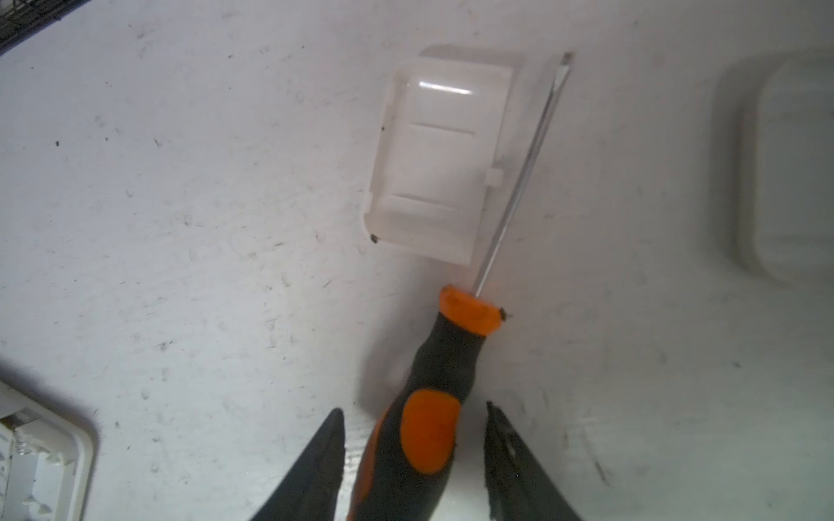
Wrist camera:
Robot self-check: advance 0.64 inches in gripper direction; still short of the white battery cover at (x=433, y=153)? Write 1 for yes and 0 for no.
1
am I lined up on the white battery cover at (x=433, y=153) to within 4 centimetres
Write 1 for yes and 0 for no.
0
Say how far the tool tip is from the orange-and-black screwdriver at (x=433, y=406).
1.8 centimetres.
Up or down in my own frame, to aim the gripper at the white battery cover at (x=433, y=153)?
Up.
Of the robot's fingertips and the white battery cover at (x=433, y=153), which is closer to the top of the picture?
The white battery cover at (x=433, y=153).
